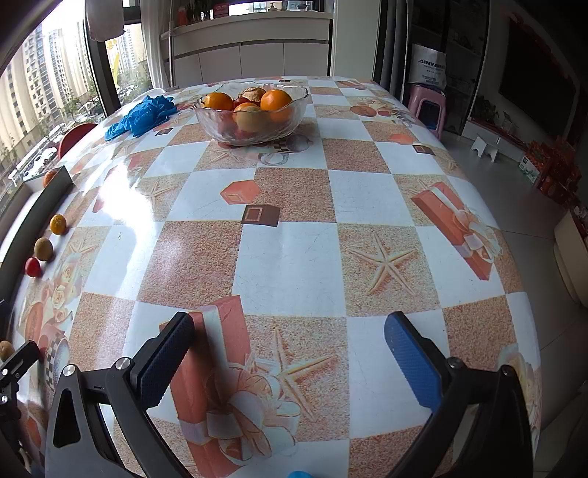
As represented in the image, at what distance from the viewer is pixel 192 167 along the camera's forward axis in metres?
0.197

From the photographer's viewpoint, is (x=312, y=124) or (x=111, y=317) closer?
(x=111, y=317)

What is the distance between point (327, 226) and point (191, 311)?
0.101 m

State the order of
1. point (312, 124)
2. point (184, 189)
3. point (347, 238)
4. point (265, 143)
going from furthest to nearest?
point (312, 124)
point (265, 143)
point (184, 189)
point (347, 238)

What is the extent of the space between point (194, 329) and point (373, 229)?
0.128m

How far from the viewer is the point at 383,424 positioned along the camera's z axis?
7.8cm

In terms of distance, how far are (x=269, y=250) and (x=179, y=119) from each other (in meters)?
0.304

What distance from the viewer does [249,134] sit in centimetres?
19.5

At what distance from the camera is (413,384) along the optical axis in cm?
7.0

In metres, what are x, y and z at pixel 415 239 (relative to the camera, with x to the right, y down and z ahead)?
(0.089, -0.008, 0.141)

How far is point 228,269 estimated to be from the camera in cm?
13.1

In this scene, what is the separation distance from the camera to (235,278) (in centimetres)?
12.7

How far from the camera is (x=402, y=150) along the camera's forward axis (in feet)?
0.685

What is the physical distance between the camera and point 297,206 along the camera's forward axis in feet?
0.528

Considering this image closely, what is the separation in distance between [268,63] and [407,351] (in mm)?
1613

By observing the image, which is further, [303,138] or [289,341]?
[303,138]

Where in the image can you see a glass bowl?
[250,134]

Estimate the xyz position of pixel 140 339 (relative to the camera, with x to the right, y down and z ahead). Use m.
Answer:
(-0.085, 0.051, 0.103)
